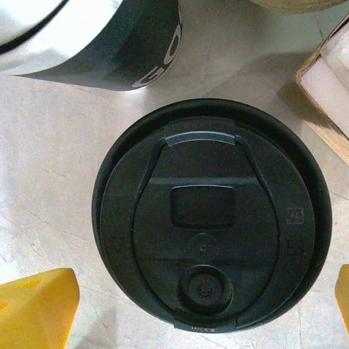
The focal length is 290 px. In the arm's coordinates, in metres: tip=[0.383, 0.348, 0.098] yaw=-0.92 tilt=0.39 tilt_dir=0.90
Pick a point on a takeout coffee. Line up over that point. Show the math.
Takeout coffee: pixel (212, 218)
Spot straight below the gripper: (206, 280)
Gap right in the picture ≈ 0.002 m
Gap up in the picture ≈ 0.022 m
Picture right, in the arm's axes = (cos(yaw), sin(yaw)) = (cos(-0.92), sin(-0.92)) = (0.606, -0.796)
Picture up, in the arm's axes = (-sin(yaw), cos(yaw)) = (0.796, 0.606)
Move = gap right * picture right + gap up * picture up = 0.002 * (0.606, -0.796) + 0.022 * (0.796, 0.606) = (0.019, 0.012) m
New position = tip + move = (0.383, 0.348) + (0.019, 0.012) = (0.402, 0.360) m
Length of the move = sqrt(0.019^2 + 0.012^2) = 0.022 m
Lined up to begin with (within 0.02 m)? 0.022 >= 0.02, so no
